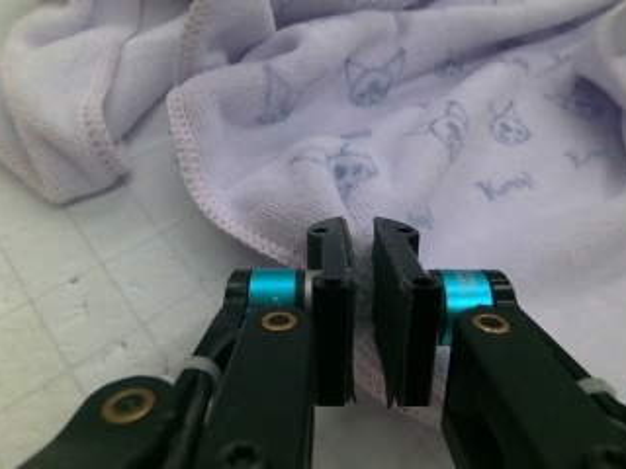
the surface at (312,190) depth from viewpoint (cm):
11.5
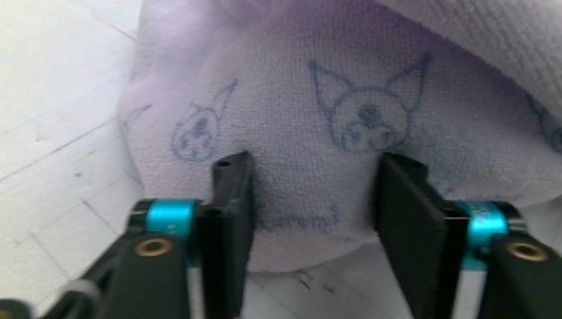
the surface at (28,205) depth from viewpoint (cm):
13.6
